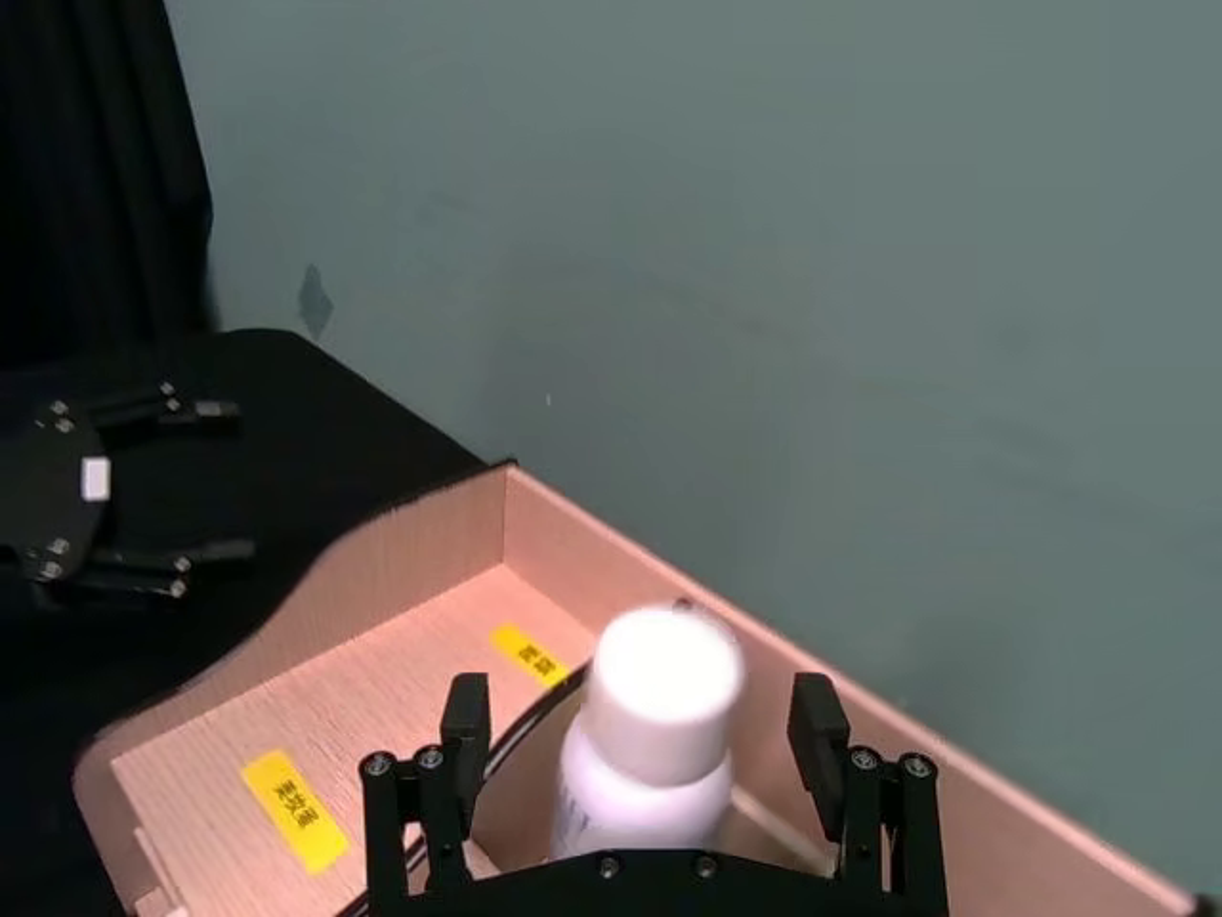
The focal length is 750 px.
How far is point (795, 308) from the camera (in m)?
0.379
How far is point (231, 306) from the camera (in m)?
0.898
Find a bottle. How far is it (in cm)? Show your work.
Position in the image: (646, 774)
Endpoints: (569, 727), (727, 745)
Size in the image = sqrt((727 - 569)**2 + (745 - 727)**2) = 159 px
Physical size ~ 3.9 cm
Distance = focal length * physical size / size in the image = 750 * 3.9 / 159 = 18.4 cm
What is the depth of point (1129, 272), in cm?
27.7
